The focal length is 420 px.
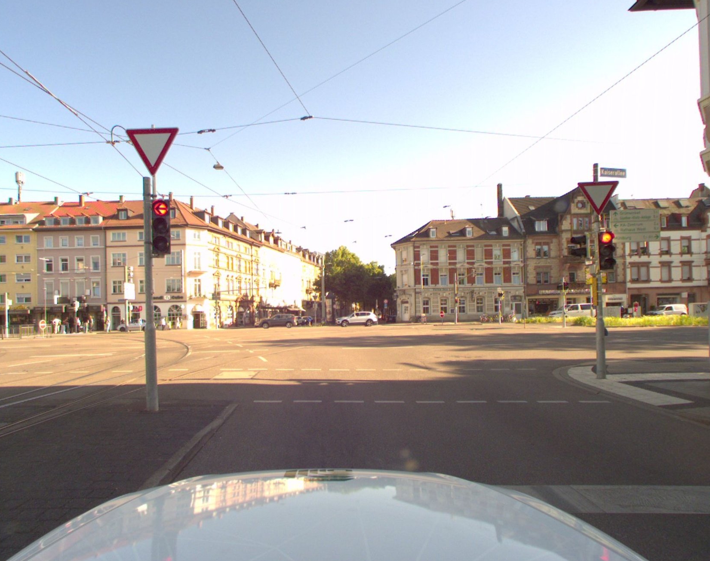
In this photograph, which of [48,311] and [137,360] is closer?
[137,360]

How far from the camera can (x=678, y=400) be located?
7.21m

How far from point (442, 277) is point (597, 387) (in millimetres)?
54106

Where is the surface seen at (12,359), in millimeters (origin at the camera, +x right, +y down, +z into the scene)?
(-12239, 2764, 13548)

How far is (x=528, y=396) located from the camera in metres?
7.58

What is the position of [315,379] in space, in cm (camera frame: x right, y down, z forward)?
(-90, 215, 895)

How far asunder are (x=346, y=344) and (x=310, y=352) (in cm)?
406

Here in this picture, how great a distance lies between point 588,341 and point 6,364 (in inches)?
869

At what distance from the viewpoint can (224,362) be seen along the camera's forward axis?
1213cm

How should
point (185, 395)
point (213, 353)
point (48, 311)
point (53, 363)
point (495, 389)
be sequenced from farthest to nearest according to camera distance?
point (48, 311), point (213, 353), point (53, 363), point (495, 389), point (185, 395)

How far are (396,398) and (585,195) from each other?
6.10 metres

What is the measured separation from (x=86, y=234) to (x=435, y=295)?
49.4 metres

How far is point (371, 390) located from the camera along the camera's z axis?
7875 millimetres

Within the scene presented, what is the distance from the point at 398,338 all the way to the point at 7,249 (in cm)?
6078

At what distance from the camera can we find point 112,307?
5497 cm

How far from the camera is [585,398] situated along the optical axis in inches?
295

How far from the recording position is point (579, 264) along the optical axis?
198 ft

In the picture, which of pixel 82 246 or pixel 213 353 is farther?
pixel 82 246

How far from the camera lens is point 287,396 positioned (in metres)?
7.07

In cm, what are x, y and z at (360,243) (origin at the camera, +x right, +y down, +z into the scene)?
(19, -202, 2424)

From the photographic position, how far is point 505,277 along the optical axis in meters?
60.0

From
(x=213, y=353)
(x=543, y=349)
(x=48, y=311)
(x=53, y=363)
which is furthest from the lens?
(x=48, y=311)
